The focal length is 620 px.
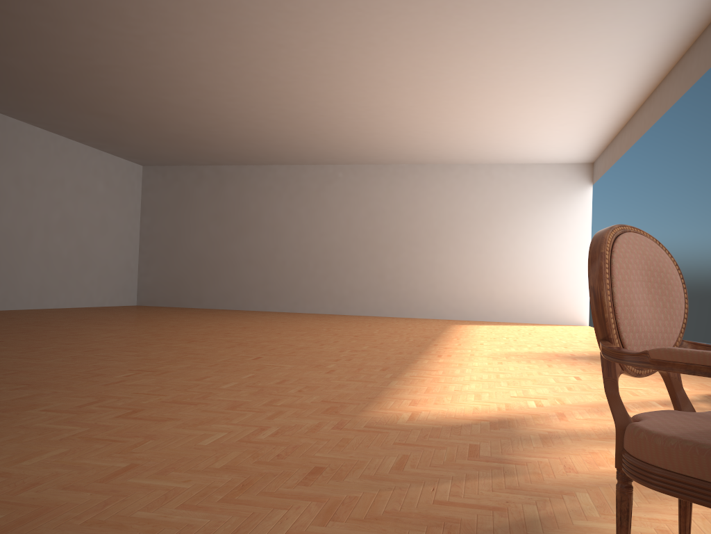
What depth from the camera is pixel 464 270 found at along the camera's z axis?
51.6 feet

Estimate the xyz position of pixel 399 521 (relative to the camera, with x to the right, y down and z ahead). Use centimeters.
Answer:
(14, 78, 194)

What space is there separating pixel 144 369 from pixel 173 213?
13.1 m

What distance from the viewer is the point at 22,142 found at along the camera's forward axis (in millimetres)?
13114

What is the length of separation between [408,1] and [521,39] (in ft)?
5.91

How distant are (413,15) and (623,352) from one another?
678 cm

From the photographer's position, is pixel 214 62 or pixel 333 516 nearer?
pixel 333 516

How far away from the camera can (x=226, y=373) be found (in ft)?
16.3

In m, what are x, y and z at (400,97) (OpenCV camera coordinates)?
(0.78, -3.02, 10.53)

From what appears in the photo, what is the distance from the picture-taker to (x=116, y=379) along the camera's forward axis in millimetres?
4463

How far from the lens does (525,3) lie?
22.8 feet

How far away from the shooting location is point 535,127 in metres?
12.1

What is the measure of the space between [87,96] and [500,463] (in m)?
10.8

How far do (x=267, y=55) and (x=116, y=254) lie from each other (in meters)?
9.67

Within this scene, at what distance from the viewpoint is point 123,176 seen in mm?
16758

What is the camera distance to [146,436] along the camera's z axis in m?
2.88

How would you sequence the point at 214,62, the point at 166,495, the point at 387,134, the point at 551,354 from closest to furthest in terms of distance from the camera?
the point at 166,495
the point at 551,354
the point at 214,62
the point at 387,134

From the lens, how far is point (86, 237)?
1531 cm

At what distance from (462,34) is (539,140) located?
229 inches

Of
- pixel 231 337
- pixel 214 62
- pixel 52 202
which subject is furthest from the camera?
pixel 52 202

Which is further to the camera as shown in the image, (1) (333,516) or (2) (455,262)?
(2) (455,262)

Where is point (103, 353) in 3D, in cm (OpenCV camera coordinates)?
(-246, 77, 601)

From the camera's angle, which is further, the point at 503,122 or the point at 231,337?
the point at 503,122
